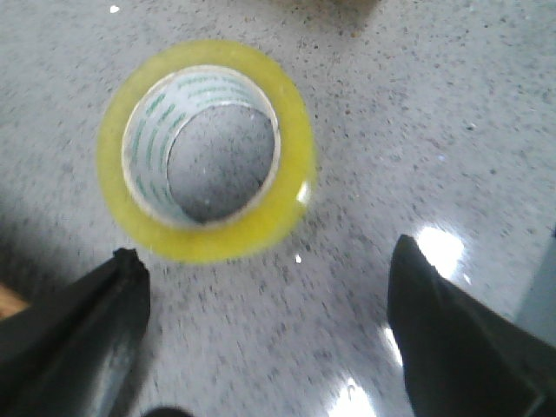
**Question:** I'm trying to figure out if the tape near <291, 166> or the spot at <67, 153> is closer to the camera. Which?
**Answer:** the tape near <291, 166>

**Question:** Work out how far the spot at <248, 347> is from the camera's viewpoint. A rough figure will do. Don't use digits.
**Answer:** twenty-four centimetres

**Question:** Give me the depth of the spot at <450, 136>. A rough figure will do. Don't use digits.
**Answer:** twenty-four centimetres

